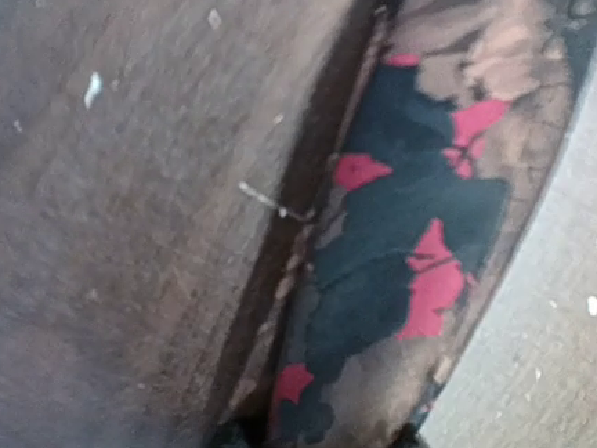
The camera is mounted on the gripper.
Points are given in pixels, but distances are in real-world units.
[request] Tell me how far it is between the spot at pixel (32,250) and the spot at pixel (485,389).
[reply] My estimate is 4.3 inches.
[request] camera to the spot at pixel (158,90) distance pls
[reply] The spot at pixel (158,90) sits about 3.3 inches away.
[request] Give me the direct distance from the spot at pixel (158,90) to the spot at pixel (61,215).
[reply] Roughly 1.2 inches.
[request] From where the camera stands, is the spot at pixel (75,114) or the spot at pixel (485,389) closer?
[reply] The nearer one is the spot at pixel (75,114).
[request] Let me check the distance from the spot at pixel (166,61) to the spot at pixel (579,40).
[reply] Around 3.6 inches, point to point.
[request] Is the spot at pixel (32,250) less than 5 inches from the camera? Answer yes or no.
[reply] yes
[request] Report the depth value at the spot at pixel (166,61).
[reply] That's 3.3 inches.
